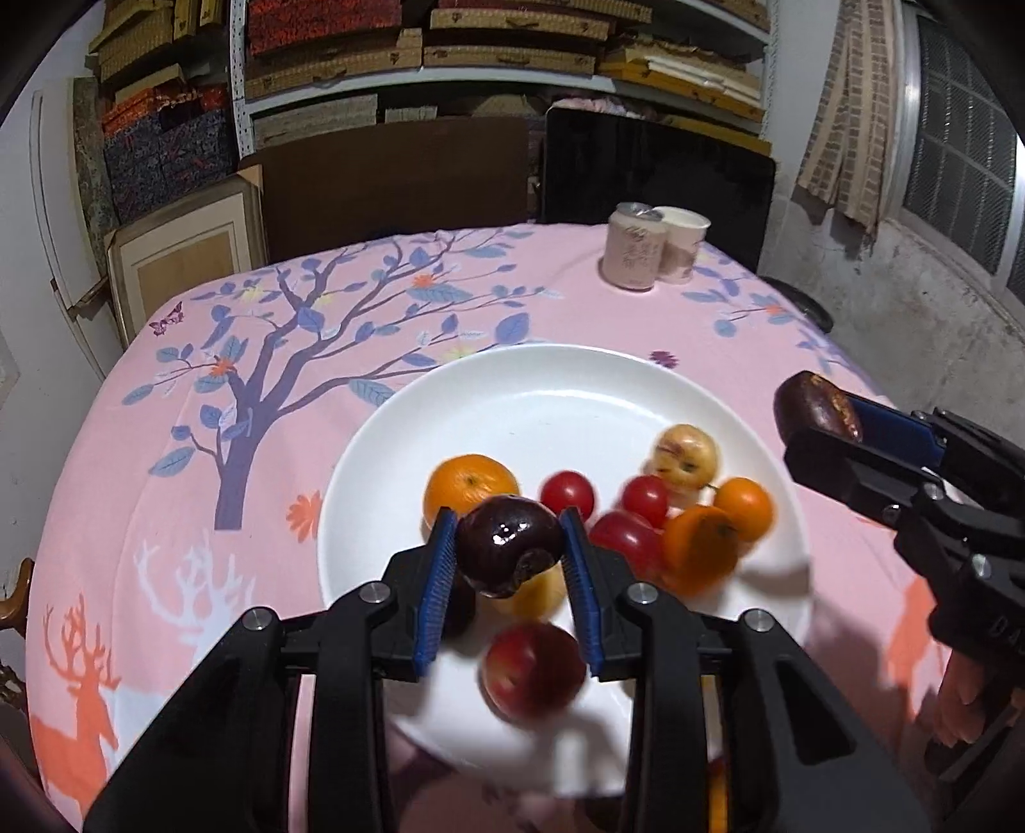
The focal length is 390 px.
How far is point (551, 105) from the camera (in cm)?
98.6
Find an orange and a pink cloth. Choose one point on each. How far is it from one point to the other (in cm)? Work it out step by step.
Orange: pixel (464, 481), depth ~ 17.2 cm
Pink cloth: pixel (186, 504), depth ~ 19.7 cm
Gap in the image plane ~ 19.9 cm
Depth gap = 19.7 - 17.2 = 2.5 cm
Straight-line distance = sqrt(gap in the image plane**2 + depth gap**2) = sqrt(19.9**2 + 2.5**2) = 20.1 cm
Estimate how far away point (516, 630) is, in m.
0.131
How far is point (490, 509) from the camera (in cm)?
11.3
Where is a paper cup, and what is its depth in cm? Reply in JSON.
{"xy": [685, 227], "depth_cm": 37.5}
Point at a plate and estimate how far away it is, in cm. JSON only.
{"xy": [542, 409], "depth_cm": 25.9}
